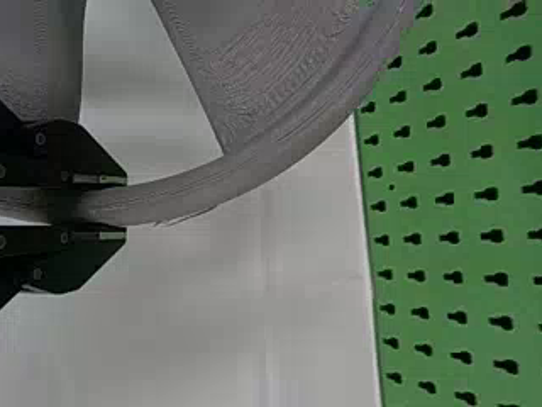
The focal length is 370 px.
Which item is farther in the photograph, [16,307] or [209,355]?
[209,355]

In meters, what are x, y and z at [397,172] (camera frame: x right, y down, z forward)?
(0.180, -0.045, 0.521)

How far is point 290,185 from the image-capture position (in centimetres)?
47.4

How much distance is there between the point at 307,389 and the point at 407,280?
200mm

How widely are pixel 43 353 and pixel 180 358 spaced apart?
0.119m

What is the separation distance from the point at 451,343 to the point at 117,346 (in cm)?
39.8

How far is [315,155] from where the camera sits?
514mm

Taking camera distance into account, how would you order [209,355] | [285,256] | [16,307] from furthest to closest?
[285,256]
[209,355]
[16,307]

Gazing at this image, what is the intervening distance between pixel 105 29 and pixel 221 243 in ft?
0.773

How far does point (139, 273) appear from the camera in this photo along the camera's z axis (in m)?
0.335

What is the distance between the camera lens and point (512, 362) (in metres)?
0.420

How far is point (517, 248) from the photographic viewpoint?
407 millimetres

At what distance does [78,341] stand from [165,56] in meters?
0.279

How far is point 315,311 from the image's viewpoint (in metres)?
0.480

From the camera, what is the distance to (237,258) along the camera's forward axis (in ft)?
1.341

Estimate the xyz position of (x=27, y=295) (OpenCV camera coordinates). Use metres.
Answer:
(-0.185, 0.071, 0.277)

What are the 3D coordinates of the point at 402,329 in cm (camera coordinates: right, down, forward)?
(18.8, 18.0, 51.7)

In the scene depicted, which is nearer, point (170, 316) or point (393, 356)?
point (170, 316)

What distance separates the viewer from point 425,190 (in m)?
0.488

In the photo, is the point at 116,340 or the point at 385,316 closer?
the point at 116,340

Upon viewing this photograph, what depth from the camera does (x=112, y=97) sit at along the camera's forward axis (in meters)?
0.338

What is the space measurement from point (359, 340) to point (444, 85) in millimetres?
369

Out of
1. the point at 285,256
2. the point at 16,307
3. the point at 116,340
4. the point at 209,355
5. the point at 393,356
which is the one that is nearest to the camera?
the point at 16,307
